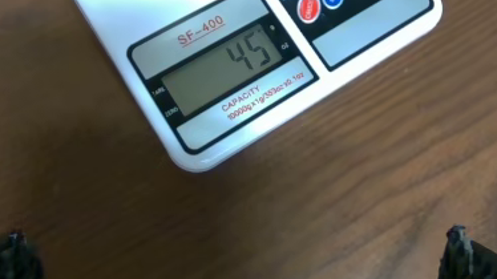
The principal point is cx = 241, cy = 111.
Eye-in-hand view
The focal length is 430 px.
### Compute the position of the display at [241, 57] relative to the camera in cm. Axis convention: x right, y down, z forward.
(-0.1, -2.3, 19.1)

